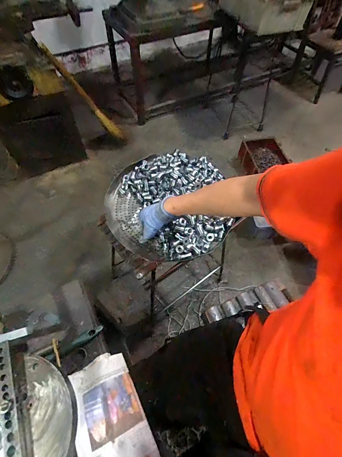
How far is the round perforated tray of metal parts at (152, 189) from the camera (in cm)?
70.4
